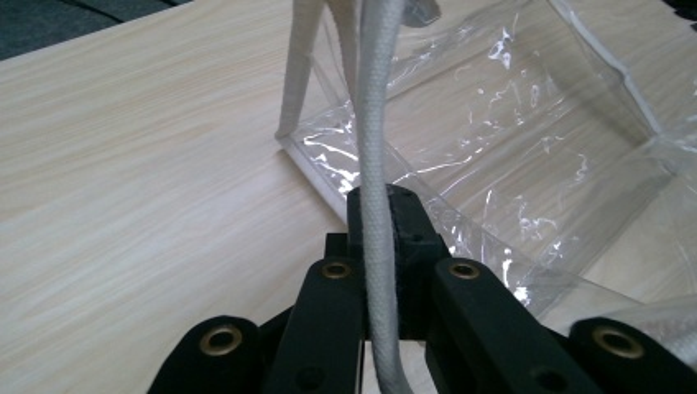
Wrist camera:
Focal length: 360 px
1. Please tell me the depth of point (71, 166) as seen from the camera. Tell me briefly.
230 millimetres or so.
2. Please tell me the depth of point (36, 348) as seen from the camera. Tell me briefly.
191 millimetres or so.
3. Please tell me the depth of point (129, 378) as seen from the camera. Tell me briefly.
192 millimetres or so.
